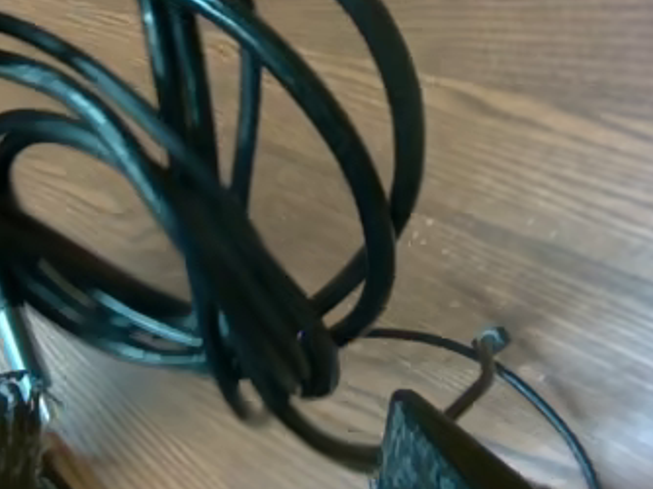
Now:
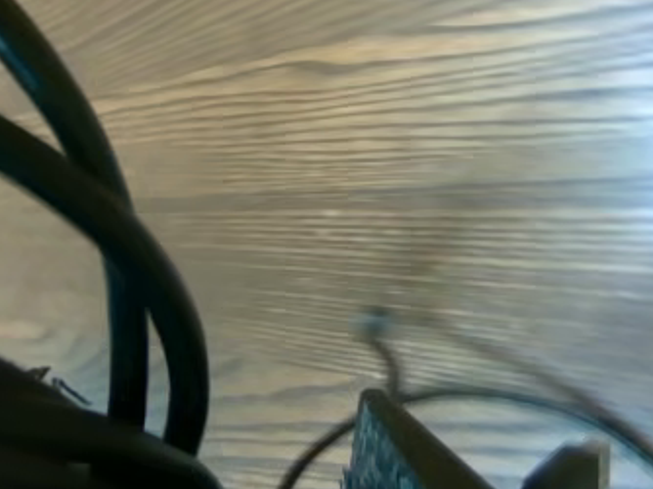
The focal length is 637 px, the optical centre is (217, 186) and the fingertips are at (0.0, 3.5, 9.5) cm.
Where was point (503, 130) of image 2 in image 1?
[610, 219]
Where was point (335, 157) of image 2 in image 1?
[455, 180]
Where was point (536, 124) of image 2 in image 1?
[641, 226]
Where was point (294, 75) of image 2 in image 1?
[452, 100]
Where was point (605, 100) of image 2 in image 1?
out of view
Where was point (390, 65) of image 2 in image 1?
[540, 128]
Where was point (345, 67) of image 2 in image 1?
[500, 113]
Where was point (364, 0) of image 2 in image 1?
[543, 67]
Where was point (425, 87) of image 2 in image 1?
[561, 158]
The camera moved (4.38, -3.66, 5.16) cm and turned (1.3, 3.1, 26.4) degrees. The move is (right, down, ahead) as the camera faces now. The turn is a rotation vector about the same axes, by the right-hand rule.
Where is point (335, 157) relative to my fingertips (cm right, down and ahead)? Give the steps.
Same point in image 1: (455, 180)
Lens distortion: small
Without the rotation = (455, 180) rotated by (-1.3, -3.1, -26.4) degrees = (394, 98)
Parallax in x = 394 − 335 = 59 px
Pixels from centre = 394 − 217 = 177 px
Depth = (focal length × move right − pixels from centre × move ahead) ÷ parallax = (637 × 4.38 − 177 × 5.16) ÷ 59 = (2790.06 − 913.32) ÷ 59 = 1876.74 ÷ 59 = 31.8 cm
Right of the camera = (x − centre x) × depth ÷ focal length = (335 − 217) × 31.8 ÷ 637 = 5.9 cm
Down from the camera = (y − centre y) × depth ÷ focal length = (157 − 186) × 31.8 ÷ 637 = -1.4 cm
Offset = (right, down, depth) − fingertips = (5.9, -1.4, 31.8) − (0.0, 3.5, 9.5) = (5.9, -4.9, 22.3) cm
Would the fingertips close on that exact spot? no
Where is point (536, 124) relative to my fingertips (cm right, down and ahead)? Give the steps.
Same point in image 1: (641, 226)
Lens distortion: small
Without the rotation = (641, 226) rotated by (-1.3, -3.1, -26.4) degrees = (571, 60)
Parallax in y = 60 − 124 = -64 px
Pixels from centre = 60 − 186 = -126 px
Depth = (focal length × move down − pixels from centre × move ahead) ÷ parallax = (637 × (-3.66) − (-126) × 5.16) ÷ (-64) = (-2331.42 − (-650.16)) ÷ (-64) = -1681.26 ÷ (-64) = 26.3 cm
Right of the camera ≈ 13.4 cm
Down from the camera ≈ -2.6 cm
Offset = (right, down, depth) − fingertips = (13.4, -2.6, 26.3) − (0.0, 3.5, 9.5) = (13.4, -6.1, 16.8) cm
Would the fingertips close on that exact spot? no
